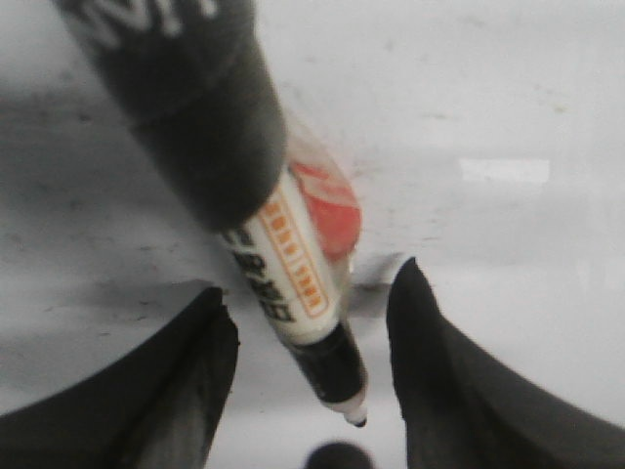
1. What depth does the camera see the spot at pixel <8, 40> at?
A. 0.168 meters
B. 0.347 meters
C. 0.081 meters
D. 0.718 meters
C
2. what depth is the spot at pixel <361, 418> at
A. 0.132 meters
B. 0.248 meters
A
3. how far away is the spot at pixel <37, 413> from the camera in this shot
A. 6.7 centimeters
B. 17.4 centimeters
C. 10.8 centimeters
A
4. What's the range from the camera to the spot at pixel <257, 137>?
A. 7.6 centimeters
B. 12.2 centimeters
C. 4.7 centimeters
A
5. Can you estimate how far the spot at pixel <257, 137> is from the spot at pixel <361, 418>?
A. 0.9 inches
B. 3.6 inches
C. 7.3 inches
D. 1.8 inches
B
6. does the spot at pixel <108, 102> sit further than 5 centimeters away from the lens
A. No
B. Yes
B
